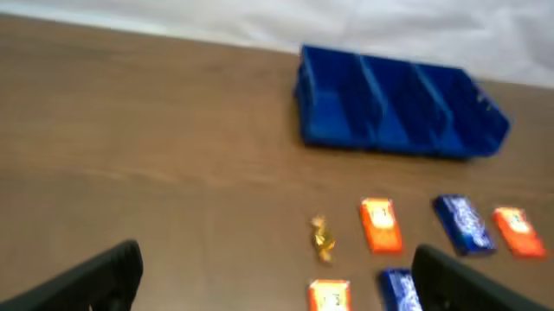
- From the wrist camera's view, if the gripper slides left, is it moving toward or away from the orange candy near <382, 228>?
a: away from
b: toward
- a
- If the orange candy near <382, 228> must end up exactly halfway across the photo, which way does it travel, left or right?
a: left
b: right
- a
